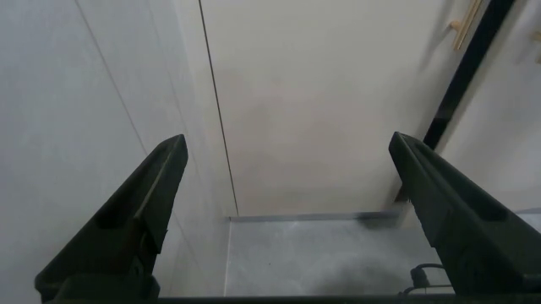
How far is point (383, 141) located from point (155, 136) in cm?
44.1

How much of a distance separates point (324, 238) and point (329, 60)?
528 mm

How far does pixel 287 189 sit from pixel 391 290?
0.38 m

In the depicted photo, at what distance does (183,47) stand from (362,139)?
37.5 cm

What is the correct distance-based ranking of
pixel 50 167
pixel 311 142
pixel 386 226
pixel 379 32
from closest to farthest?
1. pixel 50 167
2. pixel 379 32
3. pixel 311 142
4. pixel 386 226

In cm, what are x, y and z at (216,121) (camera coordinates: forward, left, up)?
(52.0, 10.0, 6.3)

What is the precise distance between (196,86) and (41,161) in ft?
1.10

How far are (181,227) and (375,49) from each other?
1.299ft

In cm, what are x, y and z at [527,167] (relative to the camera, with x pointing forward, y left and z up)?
(56.0, -53.2, -2.7)

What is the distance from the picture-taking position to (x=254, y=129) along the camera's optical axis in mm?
540

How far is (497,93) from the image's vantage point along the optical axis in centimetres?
43.3

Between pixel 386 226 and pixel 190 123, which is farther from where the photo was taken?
pixel 386 226

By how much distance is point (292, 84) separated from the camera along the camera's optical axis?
470 mm

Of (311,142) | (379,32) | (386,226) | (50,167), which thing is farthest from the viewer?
(386,226)

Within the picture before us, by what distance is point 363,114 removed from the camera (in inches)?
20.26

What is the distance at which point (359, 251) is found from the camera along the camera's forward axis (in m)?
0.76

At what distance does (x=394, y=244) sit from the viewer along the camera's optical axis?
77.5 cm

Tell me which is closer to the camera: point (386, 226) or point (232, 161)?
point (232, 161)

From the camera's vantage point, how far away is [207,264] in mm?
530

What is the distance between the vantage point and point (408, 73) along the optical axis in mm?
454

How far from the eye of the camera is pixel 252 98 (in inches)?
19.26

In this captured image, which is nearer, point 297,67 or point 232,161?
point 297,67

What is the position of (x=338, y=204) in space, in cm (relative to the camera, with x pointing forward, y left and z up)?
(72.6, -18.1, -13.2)
